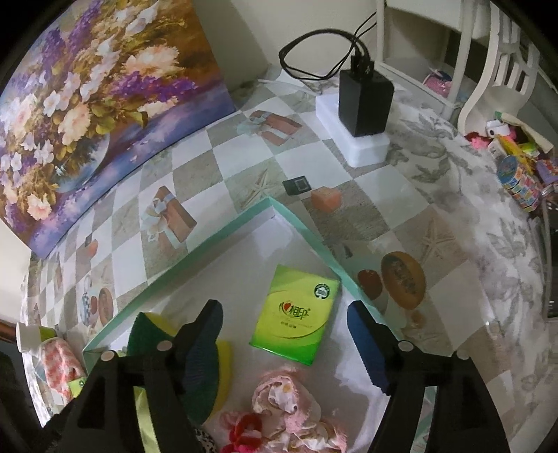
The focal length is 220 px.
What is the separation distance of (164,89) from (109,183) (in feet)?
0.60

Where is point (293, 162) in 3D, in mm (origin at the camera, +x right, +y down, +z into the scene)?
(11, -89, 217)

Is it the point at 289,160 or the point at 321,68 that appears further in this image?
the point at 321,68

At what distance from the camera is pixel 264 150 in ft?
0.75

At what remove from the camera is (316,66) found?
0.31 meters

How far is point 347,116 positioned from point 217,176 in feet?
0.51

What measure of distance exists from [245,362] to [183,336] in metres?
0.09

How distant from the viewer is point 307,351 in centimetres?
13.0

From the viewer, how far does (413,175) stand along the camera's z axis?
0.639ft

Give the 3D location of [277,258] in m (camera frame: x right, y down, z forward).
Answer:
(-0.004, 0.011, 0.180)

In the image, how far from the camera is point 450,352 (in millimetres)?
127

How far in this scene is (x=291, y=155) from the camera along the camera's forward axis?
8.71 inches

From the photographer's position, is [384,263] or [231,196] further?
[231,196]

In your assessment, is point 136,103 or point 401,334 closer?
point 401,334

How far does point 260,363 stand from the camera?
0.492 ft

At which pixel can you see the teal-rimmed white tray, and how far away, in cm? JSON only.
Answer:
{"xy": [225, 231], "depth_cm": 17.2}

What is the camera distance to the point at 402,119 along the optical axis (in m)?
0.23
